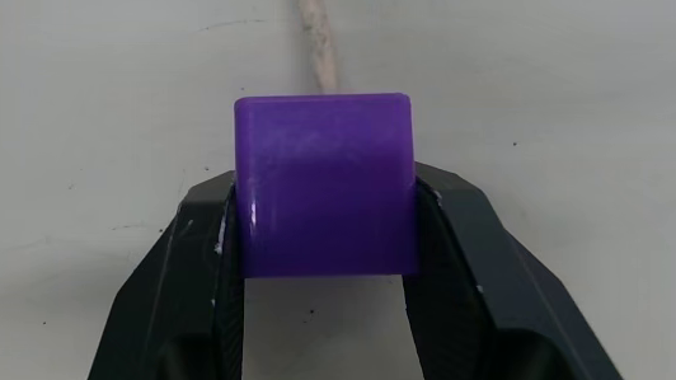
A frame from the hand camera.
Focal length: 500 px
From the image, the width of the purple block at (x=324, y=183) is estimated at 0.029 m.
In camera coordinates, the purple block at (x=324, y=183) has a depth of 0.080 m.
